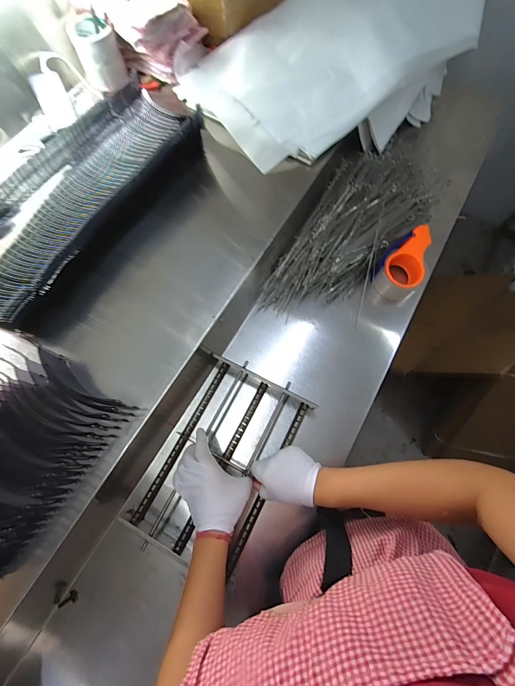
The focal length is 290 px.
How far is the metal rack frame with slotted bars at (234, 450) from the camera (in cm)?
51.3
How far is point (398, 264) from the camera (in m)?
0.588
